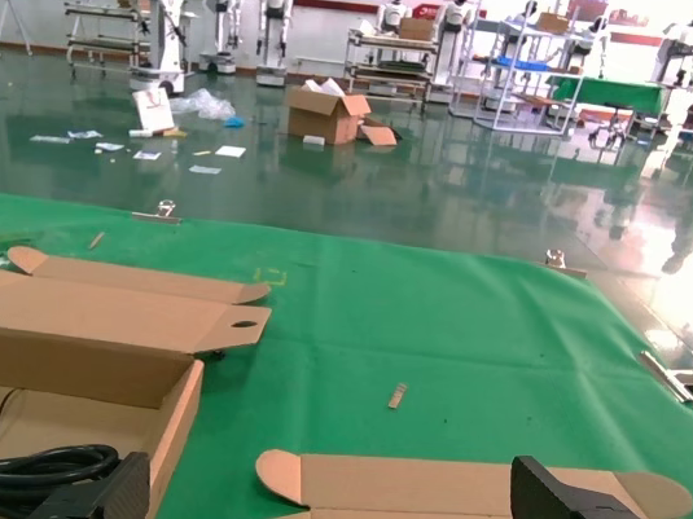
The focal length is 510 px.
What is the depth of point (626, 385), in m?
0.492
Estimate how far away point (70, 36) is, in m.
5.735
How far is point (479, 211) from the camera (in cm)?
322.1
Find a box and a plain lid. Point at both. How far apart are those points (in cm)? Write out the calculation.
Box: at (319, 114), depth ≈ 414.3 cm
Plain lid: at (40, 265), depth ≈ 58.0 cm
Offset in the image plane ≈ 121.7 cm
Depth offset = 414.3 − 58.0 = 356.3 cm
Distance = √(offset in the image plane² + depth offset²) = √(121.7² + 356.3²) = 376.5 cm
